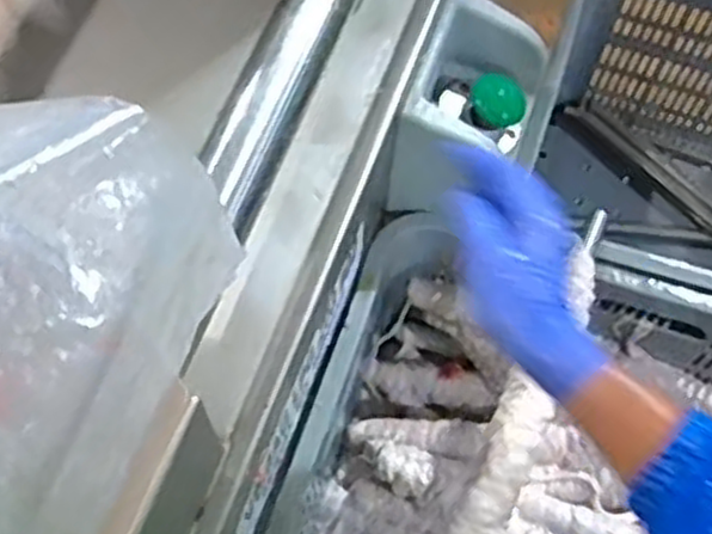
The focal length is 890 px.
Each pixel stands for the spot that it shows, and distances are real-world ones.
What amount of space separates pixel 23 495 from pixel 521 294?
0.301 meters

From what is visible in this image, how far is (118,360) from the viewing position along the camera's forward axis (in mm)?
373

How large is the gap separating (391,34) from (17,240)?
1.490 feet

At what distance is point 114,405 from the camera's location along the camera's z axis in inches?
14.84

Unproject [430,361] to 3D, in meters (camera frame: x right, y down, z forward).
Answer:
(0.082, 0.103, 0.970)

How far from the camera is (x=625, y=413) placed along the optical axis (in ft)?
1.682

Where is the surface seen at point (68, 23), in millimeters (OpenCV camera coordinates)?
(-233, -198, 737)

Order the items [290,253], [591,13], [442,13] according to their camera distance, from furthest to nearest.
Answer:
[591,13]
[442,13]
[290,253]

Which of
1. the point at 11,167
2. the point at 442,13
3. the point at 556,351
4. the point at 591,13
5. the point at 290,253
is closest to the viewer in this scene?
the point at 11,167

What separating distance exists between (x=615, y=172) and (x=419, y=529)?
1.781ft

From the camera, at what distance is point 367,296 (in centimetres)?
79.7

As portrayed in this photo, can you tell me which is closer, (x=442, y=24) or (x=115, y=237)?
(x=115, y=237)

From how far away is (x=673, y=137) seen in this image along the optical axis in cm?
113.6

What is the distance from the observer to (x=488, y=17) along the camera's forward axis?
76.3 cm

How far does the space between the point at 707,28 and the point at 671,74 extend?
0.085 meters

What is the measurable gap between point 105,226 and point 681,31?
83.6 cm

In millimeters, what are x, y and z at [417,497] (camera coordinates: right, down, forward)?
(58, 214, 827)

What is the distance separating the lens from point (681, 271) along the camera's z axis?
0.801 m

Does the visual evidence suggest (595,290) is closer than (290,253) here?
No

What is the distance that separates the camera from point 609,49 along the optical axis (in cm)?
106.8

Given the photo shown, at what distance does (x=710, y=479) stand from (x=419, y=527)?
426mm

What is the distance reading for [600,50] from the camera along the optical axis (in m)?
1.077
